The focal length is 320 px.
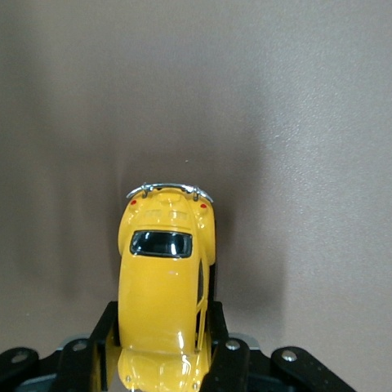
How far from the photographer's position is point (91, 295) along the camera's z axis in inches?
6.74

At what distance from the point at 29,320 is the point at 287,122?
0.581ft

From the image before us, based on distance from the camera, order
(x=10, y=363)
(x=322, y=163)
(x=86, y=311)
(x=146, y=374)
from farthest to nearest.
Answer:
(x=86, y=311), (x=322, y=163), (x=146, y=374), (x=10, y=363)

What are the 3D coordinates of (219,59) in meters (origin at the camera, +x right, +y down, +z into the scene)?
(0.011, -0.063, 0.146)

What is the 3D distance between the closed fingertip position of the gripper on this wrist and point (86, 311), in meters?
0.045

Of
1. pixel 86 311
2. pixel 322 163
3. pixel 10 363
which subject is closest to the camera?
pixel 10 363

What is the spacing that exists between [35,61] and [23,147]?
0.142 ft

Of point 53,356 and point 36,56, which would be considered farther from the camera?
point 36,56

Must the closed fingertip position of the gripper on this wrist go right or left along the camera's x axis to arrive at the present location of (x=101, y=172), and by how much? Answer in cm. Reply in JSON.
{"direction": "left", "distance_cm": 3.2}

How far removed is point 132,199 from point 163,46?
73 millimetres

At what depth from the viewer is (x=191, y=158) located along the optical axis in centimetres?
15.4

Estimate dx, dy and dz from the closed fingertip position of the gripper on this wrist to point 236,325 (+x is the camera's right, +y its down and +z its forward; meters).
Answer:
(0.038, 0.004, 0.003)

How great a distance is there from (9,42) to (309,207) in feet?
0.552

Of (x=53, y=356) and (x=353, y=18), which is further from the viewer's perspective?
(x=353, y=18)

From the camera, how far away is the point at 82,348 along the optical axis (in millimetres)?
113

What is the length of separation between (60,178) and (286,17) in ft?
0.434

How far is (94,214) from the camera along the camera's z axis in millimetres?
164

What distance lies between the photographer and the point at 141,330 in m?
0.129

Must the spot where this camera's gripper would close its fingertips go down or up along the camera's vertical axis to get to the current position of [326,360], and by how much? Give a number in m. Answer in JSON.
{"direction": "down", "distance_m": 0.021}

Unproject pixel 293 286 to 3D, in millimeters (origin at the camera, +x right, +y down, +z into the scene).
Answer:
(49, 46, 160)

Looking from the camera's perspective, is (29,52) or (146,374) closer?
(146,374)

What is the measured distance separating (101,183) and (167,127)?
0.146ft

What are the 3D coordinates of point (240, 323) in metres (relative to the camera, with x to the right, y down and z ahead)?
(0.023, 0.067, 0.166)

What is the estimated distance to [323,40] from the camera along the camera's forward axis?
14.1 centimetres

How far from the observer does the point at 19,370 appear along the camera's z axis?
0.099 m

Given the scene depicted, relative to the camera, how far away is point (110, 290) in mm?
170

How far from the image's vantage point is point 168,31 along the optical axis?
0.146m
